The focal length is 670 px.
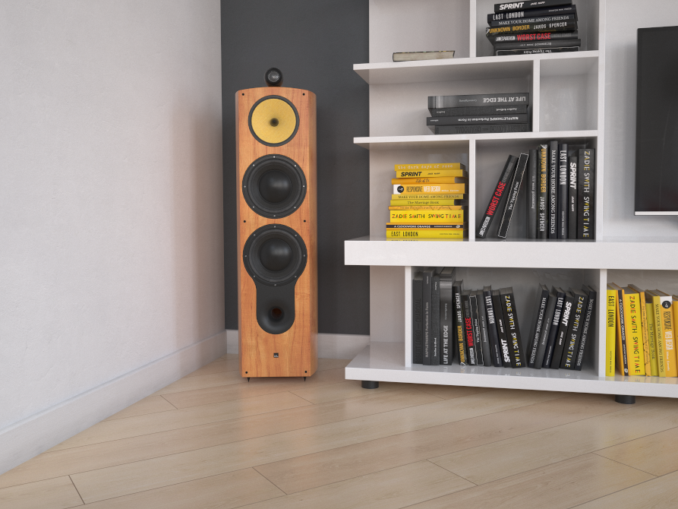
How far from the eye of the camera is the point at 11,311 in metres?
1.59

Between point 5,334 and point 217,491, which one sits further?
point 5,334

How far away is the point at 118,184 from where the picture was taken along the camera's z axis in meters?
2.03

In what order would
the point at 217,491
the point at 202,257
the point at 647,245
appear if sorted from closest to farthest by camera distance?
1. the point at 217,491
2. the point at 647,245
3. the point at 202,257

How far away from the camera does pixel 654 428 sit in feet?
6.10

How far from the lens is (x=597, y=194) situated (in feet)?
7.09

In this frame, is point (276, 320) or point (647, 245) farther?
point (276, 320)

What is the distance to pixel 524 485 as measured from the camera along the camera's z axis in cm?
148

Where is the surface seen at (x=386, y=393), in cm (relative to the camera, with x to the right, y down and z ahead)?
(16, 45, 221)

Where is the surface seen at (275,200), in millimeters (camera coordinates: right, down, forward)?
(-219, -187, 2308)

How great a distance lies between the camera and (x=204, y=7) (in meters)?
2.60

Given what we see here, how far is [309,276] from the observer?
7.59 ft

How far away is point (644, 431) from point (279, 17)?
1983 mm

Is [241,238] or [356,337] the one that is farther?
[356,337]

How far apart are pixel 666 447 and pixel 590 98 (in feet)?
3.91

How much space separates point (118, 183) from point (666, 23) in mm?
1934

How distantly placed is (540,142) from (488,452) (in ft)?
3.78

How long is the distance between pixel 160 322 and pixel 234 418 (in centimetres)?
52

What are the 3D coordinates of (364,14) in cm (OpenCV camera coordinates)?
(10, -94, 261)

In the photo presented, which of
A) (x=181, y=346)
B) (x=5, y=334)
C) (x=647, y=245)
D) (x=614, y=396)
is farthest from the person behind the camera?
(x=181, y=346)

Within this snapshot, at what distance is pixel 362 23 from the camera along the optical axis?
2.62 m

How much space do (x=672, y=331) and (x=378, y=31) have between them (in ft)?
4.88

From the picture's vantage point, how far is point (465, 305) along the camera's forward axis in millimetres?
2244
